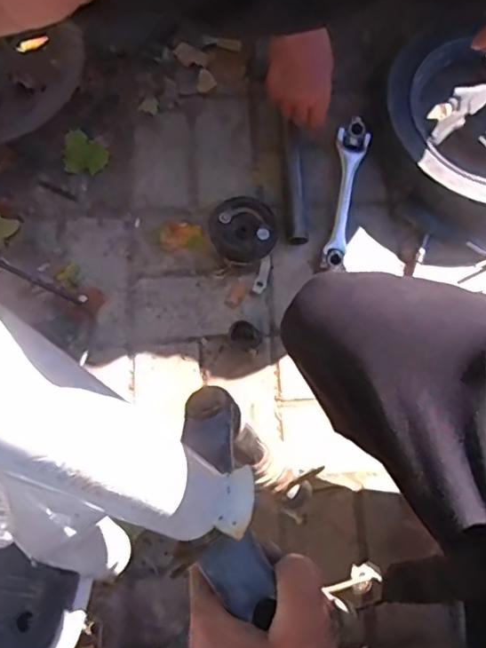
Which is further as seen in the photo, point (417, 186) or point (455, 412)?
point (417, 186)

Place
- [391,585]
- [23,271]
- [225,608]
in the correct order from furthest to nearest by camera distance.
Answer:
1. [23,271]
2. [391,585]
3. [225,608]

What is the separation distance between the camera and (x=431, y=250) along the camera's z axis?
0.802 m

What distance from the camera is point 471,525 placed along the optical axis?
0.414m

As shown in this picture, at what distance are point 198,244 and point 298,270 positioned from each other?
0.153 m

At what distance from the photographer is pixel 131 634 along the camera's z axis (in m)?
0.684

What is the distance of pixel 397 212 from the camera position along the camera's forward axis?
811 millimetres

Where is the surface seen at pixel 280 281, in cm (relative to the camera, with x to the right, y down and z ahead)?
(5.5, -6.2, 80.4)

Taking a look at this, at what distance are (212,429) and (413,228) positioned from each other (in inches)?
23.32

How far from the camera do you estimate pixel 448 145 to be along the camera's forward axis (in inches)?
32.10

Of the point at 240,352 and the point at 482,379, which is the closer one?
the point at 482,379

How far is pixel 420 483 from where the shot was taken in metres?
0.433

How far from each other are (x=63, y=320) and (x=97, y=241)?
13.1 cm

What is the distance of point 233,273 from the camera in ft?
2.621

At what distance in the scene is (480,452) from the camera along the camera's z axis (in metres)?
0.430

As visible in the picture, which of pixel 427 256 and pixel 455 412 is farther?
pixel 427 256

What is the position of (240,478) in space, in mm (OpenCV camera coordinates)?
(-1, 75, 267)

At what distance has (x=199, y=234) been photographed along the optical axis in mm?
817

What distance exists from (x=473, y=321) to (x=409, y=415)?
0.327 feet

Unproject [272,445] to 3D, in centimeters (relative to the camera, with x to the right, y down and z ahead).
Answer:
(4.0, 16.5, 74.5)

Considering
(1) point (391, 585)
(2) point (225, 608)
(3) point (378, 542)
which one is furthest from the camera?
(3) point (378, 542)

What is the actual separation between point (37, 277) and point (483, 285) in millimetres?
658

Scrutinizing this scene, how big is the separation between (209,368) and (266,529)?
225 millimetres
